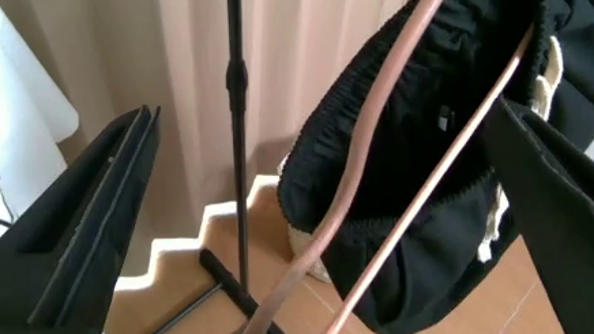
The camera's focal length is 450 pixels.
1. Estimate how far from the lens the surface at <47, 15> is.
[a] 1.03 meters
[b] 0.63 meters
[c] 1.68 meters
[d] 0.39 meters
b
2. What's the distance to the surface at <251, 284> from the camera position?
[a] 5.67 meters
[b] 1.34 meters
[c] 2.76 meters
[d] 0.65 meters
b
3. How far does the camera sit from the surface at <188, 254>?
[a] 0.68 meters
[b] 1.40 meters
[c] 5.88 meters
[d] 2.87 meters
b
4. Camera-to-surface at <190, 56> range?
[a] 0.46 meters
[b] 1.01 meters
b
